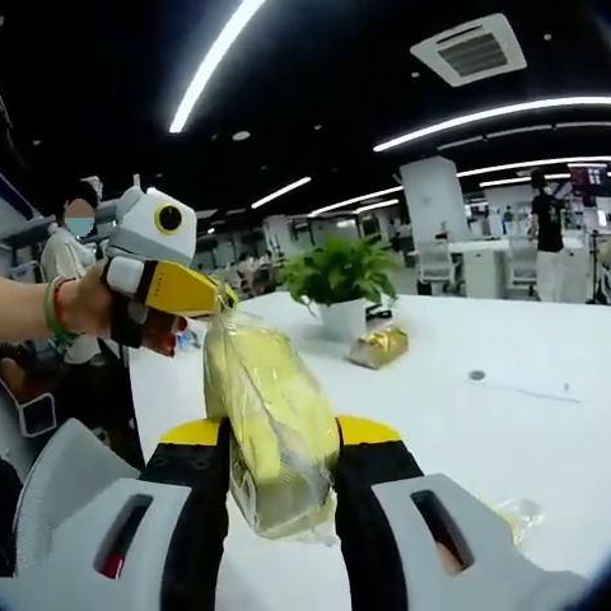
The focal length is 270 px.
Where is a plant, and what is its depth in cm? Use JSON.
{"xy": [336, 273], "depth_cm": 73.1}
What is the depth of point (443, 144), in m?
3.760
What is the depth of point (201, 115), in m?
2.442
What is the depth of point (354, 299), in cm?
76.3
